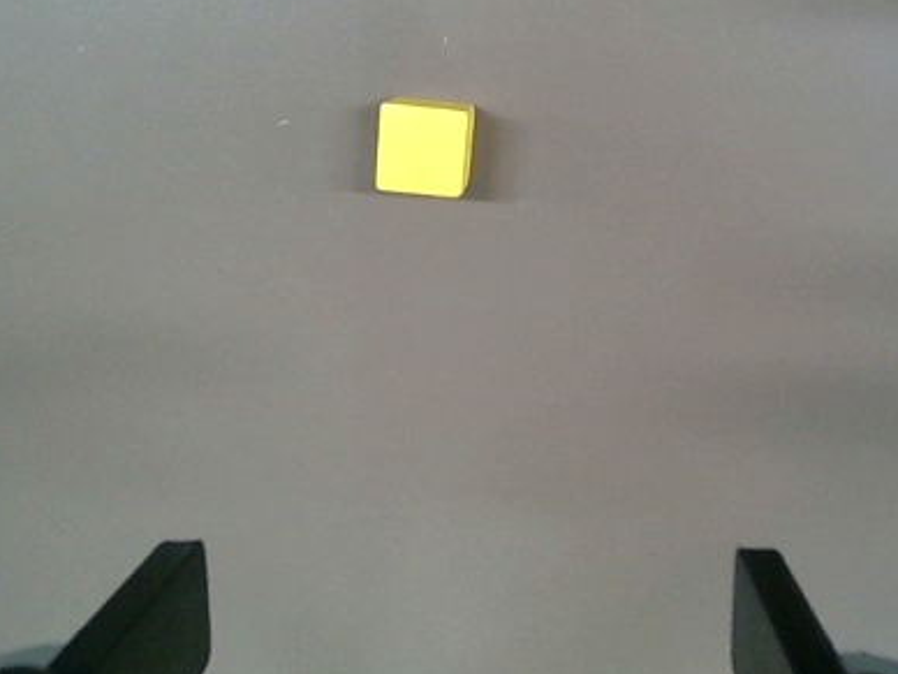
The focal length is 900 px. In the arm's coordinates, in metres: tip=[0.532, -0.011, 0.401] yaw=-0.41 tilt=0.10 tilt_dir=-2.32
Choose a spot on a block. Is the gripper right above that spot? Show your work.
Block: at (422, 149)
Spot straight below the gripper: (535, 205)
Offset right in the image ~ -0.062 m
Offset up in the image ~ 0.041 m
Image right, in the arm's axes = (cos(yaw), sin(yaw)) = (cos(-0.41), sin(-0.41)) = (0.917, -0.399)
Image up, in the arm's axes = (-sin(yaw), cos(yaw)) = (0.399, 0.917)
Move = offset right * image right + offset up * image up = -0.062 * (0.917, -0.399) + 0.041 * (0.399, 0.917) = (-0.040, 0.062) m
Goal = tip + move = (0.532, -0.011) + (-0.040, 0.062) = (0.492, 0.051) m
Length of the move = sqrt((-0.040)**2 + 0.062**2) = 0.074 m
Lined up (within 0.02 m)? 0.074 >= 0.02, so no
